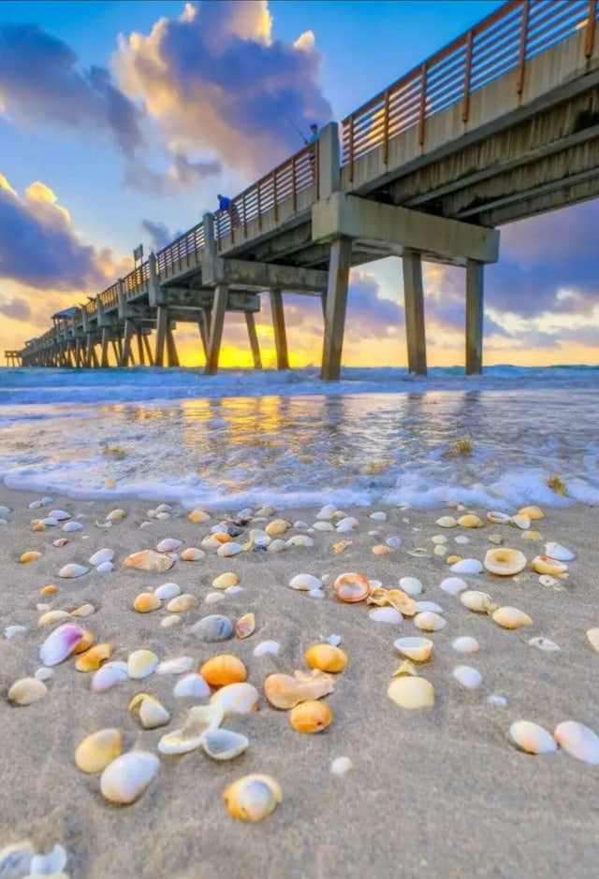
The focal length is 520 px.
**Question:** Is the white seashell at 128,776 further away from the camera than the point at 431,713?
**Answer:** No.

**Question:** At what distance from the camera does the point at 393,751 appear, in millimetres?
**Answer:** 327 millimetres.

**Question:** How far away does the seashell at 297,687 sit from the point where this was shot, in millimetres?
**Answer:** 381 millimetres.

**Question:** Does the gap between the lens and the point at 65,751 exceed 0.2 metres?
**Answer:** Yes.

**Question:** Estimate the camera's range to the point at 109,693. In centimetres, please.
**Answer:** 38.4 centimetres.

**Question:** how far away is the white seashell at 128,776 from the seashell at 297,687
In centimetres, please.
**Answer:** 12.5 centimetres.

